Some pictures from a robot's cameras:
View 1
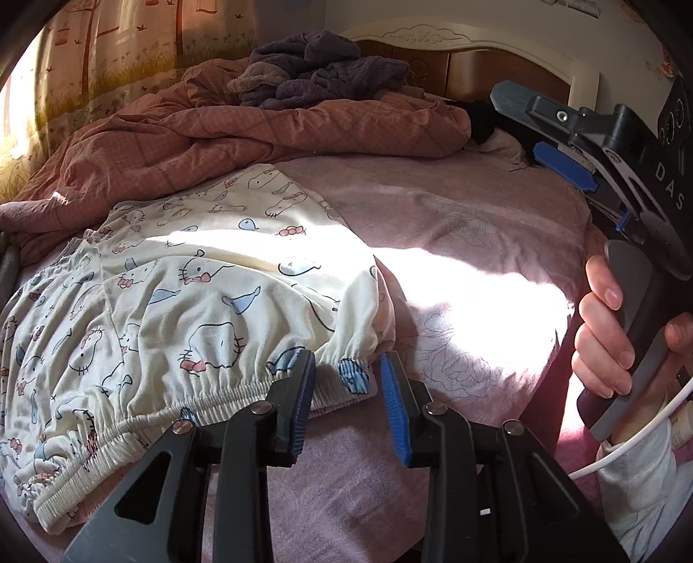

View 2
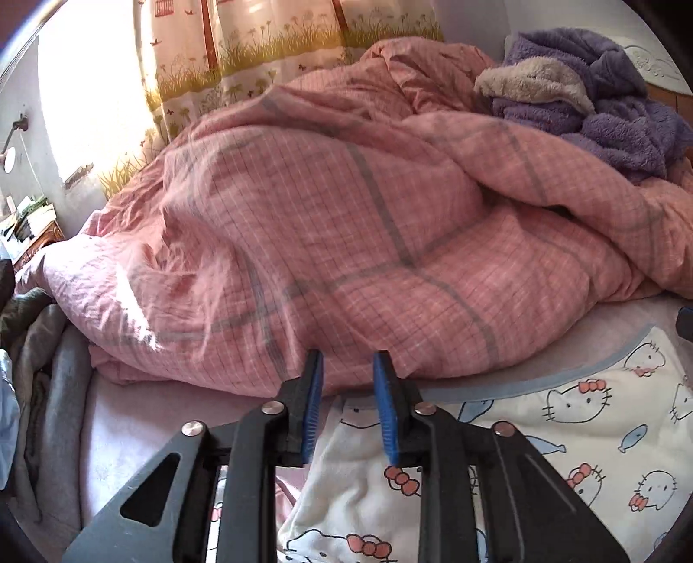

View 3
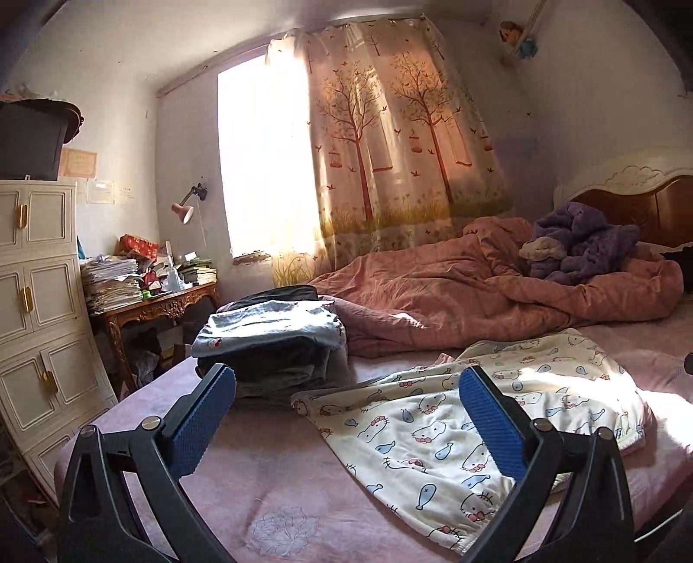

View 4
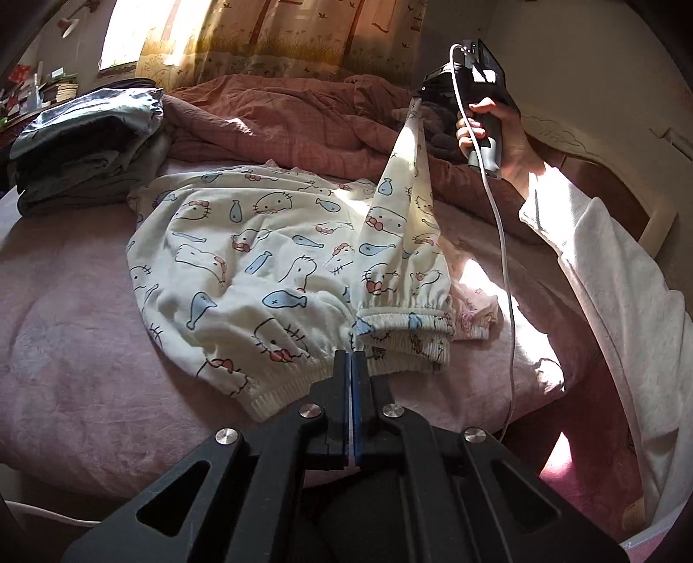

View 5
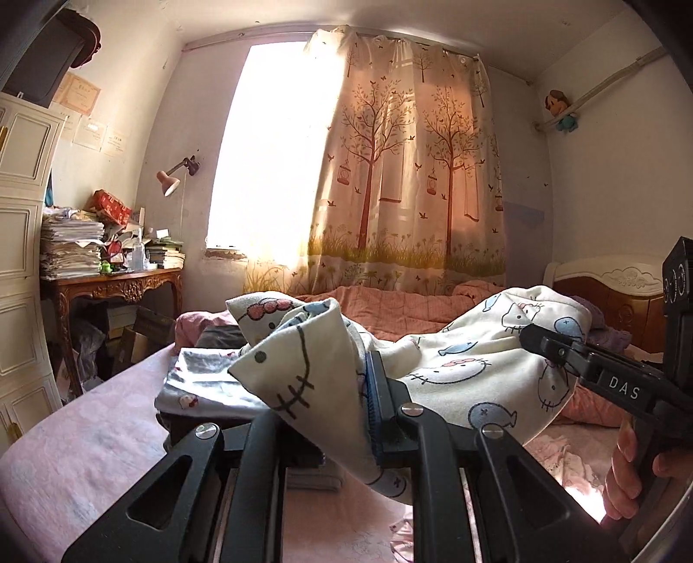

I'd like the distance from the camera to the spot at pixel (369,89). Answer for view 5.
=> 133.9 centimetres
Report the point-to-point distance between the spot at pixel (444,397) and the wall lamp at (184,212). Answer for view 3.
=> 168.9 centimetres
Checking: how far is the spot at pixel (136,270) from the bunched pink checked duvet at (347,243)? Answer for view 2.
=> 16.5 centimetres
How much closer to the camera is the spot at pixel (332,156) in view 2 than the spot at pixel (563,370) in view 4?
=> 9.3 centimetres
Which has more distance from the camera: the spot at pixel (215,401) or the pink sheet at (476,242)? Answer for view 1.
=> the pink sheet at (476,242)
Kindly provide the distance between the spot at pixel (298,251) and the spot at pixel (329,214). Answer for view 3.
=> 27.7 centimetres
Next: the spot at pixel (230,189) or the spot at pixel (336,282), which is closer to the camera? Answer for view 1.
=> the spot at pixel (336,282)
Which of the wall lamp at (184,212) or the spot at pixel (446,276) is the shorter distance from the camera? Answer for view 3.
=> the spot at pixel (446,276)
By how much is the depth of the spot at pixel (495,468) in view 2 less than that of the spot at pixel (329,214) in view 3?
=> 140.5 centimetres
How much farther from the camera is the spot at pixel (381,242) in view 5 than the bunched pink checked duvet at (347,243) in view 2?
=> 122.7 centimetres
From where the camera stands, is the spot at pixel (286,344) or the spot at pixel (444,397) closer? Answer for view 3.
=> the spot at pixel (444,397)
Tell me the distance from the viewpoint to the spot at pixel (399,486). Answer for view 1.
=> 10.4 centimetres
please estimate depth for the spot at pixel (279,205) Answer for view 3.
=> 147.5 centimetres
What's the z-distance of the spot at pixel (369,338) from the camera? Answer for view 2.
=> 13.3 centimetres
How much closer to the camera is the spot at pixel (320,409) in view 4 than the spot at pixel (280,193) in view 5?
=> 124.3 centimetres
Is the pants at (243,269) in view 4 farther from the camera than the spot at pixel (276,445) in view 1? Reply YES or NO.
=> YES
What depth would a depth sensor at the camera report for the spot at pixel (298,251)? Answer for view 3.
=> 151.2 centimetres
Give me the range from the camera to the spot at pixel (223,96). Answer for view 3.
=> 147.2 centimetres
